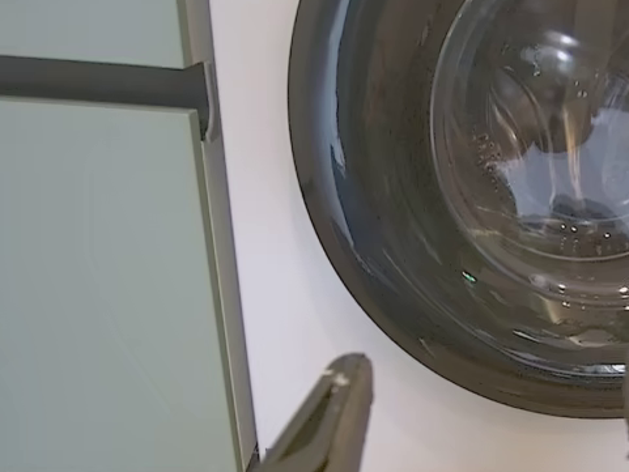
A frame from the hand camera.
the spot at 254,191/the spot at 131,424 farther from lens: spot at 131,424
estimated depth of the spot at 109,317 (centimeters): 62
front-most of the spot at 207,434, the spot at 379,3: spot at 379,3
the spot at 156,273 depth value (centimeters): 59
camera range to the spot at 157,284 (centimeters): 60
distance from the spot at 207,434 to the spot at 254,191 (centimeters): 27
